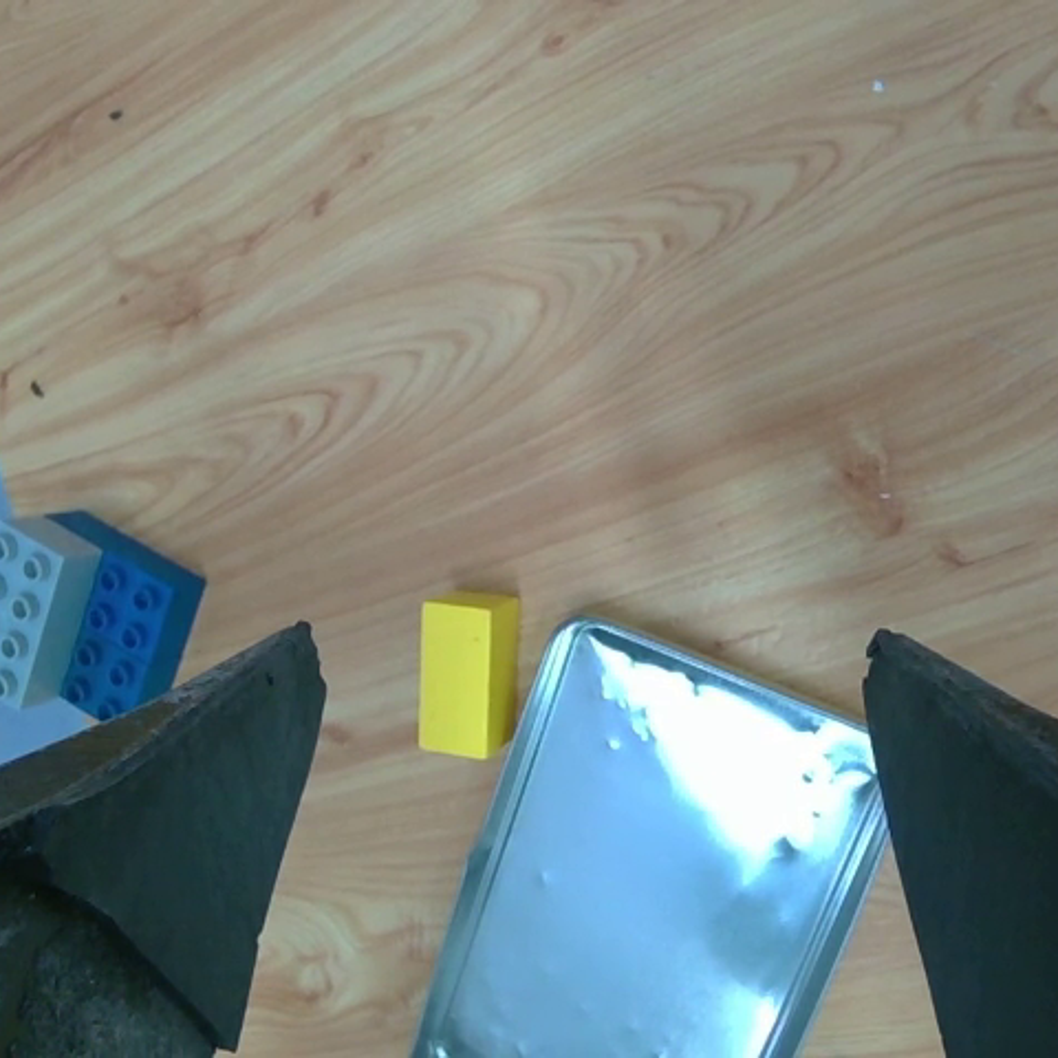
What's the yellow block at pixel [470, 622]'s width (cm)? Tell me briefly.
The breadth of the yellow block at pixel [470, 622] is about 3.0 cm.
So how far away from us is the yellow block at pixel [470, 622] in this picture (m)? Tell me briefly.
The yellow block at pixel [470, 622] has a depth from the camera of 0.305 m.
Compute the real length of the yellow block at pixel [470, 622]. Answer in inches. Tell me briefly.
The longest side of the yellow block at pixel [470, 622] is approximately 2.1 in.
